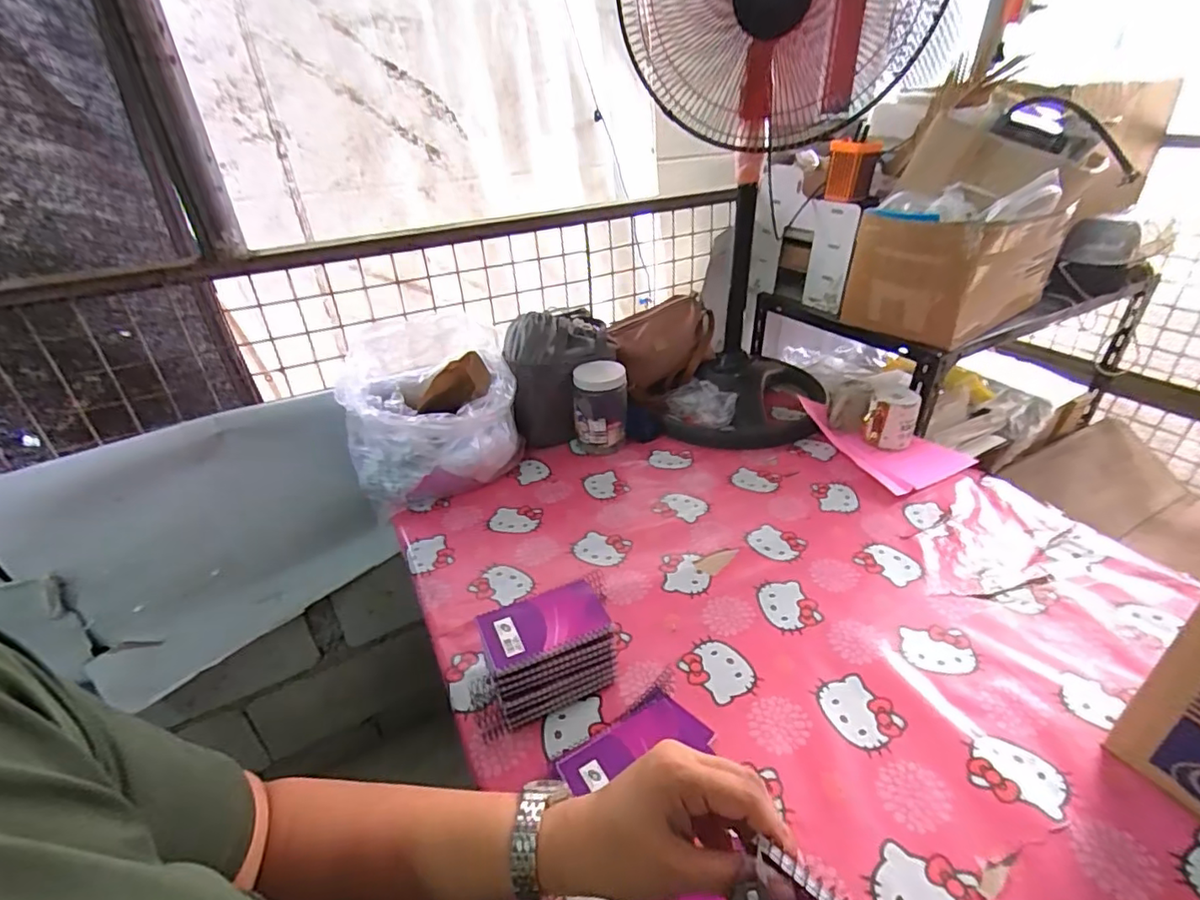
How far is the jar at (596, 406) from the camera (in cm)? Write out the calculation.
Opposite edges: (599, 360), (599, 454)
True size: about 18.1 cm
Size in pixels = 454 - 360 = 94 px
Focal length: about 560 px
Distance = focal length * true size / size in pixels = 560 * 18.1 / 94 = 107.8 cm
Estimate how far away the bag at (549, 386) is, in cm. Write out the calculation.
Opposite edges: (559, 310), (558, 445)
True size: about 26.5 cm
Size in pixels = sqrt((559 - 558)^2 + (445 - 310)^2) = 135 px
Distance = focal length * true size / size in pixels = 560 * 26.5 / 135 = 109.9 cm
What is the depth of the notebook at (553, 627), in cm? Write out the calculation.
Opposite edges: (483, 649), (604, 604)
True size: about 14.2 cm
Size in pixels = sqrt((604 - 483)^2 + (649 - 604)^2) = 129 px
Distance = focal length * true size / size in pixels = 560 * 14.2 / 129 = 61.6 cm
